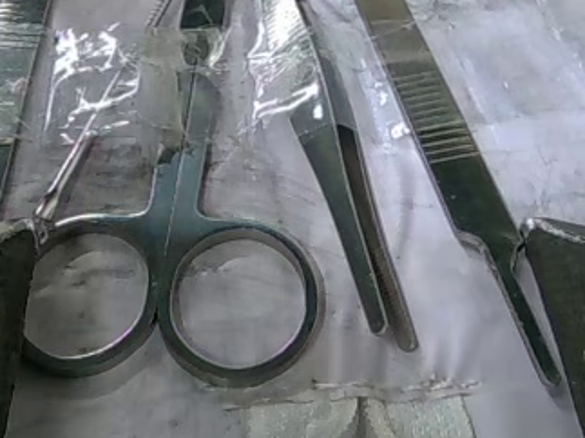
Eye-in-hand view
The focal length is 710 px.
(1) Of the two, the surface at x=163, y=8 and the surface at x=379, y=261, which one is farther back?
Solution: the surface at x=163, y=8
(2) Estimate the distance between the camera and the surface at x=236, y=400.
Solution: The depth is 3.5 inches.
(3) distance from camera to the surface at x=118, y=332?
Solution: That's 3.7 inches.
(4) Estimate depth: the surface at x=564, y=333.
Solution: Its depth is about 3.6 inches.
